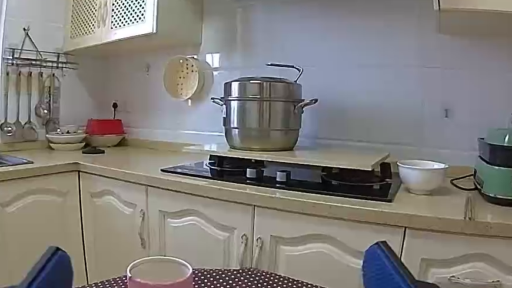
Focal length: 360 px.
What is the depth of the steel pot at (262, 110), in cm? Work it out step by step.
Actual span ~ 29.1 cm
Opposite edges: (224, 130), (301, 96)
Span in pixels = sqrt((301 - 224)**2 + (130 - 96)**2) = 84 px
Depth = focal length * actual span / span in pixels = 360 * 29.1 / 84 = 124.7 cm
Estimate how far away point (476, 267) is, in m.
0.649
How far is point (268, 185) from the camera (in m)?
1.034
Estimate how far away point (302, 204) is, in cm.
89.5
